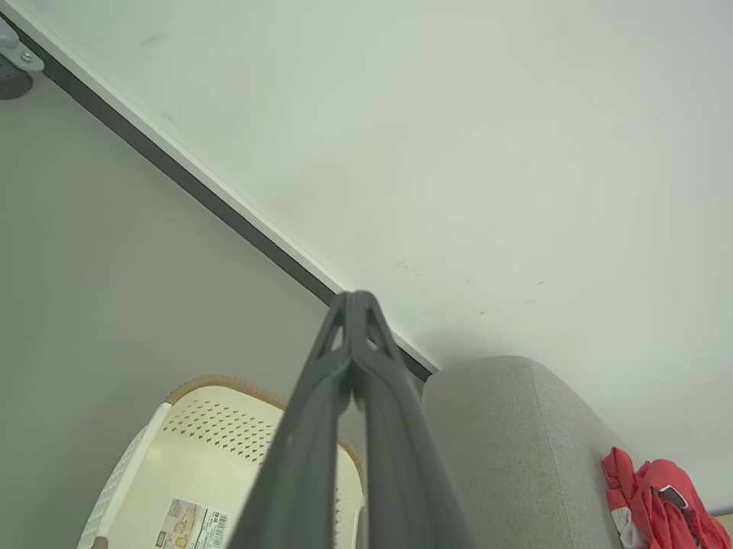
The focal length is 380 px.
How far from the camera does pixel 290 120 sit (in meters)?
0.581

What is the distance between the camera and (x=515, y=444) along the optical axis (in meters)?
0.568

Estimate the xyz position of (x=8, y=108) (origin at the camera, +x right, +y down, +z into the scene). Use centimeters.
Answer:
(-52.1, -24.3, 49.1)

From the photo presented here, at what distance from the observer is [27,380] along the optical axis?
0.387 metres

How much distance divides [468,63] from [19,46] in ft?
2.111

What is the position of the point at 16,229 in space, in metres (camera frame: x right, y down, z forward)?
(-0.446, -0.058, 0.439)

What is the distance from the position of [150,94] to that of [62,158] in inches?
6.53

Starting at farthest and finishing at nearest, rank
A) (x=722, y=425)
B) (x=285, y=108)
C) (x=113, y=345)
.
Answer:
(x=722, y=425) > (x=285, y=108) > (x=113, y=345)

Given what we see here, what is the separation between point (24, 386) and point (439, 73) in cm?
64.4

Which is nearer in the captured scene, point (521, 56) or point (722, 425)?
point (521, 56)

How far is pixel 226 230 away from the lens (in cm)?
71.1

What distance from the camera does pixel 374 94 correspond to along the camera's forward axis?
0.545 metres

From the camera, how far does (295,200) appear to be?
671 mm

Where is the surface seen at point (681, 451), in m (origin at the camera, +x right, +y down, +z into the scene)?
(0.865, 0.486, 1.036)

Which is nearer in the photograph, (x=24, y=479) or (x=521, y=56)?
(x=24, y=479)

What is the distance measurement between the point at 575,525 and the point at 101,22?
0.958 m

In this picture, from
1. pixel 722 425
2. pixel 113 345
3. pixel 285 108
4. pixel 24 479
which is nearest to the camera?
pixel 24 479

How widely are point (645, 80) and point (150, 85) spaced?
2.376 feet

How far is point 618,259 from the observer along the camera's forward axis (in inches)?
26.82

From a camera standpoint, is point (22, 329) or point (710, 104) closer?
point (22, 329)

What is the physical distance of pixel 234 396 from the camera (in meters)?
0.433

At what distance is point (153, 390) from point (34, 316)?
0.550 ft

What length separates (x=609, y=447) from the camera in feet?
2.165
